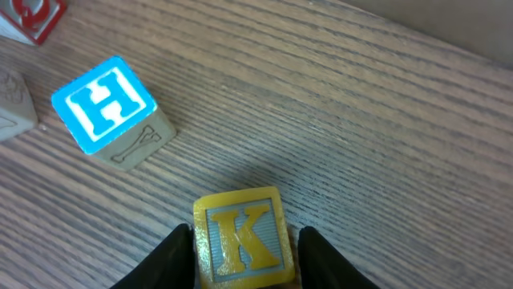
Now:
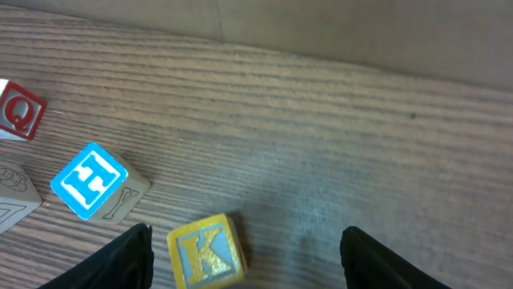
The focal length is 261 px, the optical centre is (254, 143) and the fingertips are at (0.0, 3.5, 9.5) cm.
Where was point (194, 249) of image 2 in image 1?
[230, 228]
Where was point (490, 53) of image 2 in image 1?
out of view
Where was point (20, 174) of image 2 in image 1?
[17, 83]
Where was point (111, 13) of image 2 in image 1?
out of view
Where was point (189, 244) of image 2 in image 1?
[224, 220]
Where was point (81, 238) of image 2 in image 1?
[77, 179]
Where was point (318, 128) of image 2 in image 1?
[398, 112]
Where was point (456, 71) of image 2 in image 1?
out of view
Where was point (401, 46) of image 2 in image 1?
out of view
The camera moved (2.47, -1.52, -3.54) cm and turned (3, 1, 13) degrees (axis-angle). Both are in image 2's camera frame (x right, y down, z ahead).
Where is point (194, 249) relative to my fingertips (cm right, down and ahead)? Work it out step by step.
Same point in image 1: (230, 228)
Lens distortion: small
Corrected for the turn = (230, 228) rotated by (-3, -1, -13) degrees = (247, 247)
Parallax in x = 247 - 194 = 53 px
Pixels from centre = 247 - 254 = -7 px
Depth = (focal length * move right - pixels from centre * move ahead) / parallax = (261 * 2.47 - (-7) * (-3.54)) / 53 = (644.67 - 24.78) / 53 = 619.89 / 53 = 11.7 cm
Right of the camera = (x - centre x) * depth / focal length = (194 - 254) * 11.7 / 261 = -2.7 cm
Down from the camera = (y - centre y) * depth / focal length = (249 - 143) * 11.7 / 261 = 4.8 cm
Offset = (right, down, depth) - fingertips = (-2.7, 4.8, 11.7) - (0.0, 3.5, 9.5) = (-2.7, 1.3, 2.2) cm
Is that point where the fingertips would close? no
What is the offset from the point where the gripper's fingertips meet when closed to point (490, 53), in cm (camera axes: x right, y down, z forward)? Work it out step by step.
Same point in image 1: out of view, so can't triangulate
Estimated depth ≈ 15.2 cm
Right of the camera ≈ 14.0 cm
Down from the camera ≈ -5.3 cm
Offset = (right, down, depth) - fingertips = (14.0, -5.3, 15.2) - (0.0, 3.5, 9.5) = (14.0, -8.8, 5.7) cm
Is that point where the fingertips would close? no
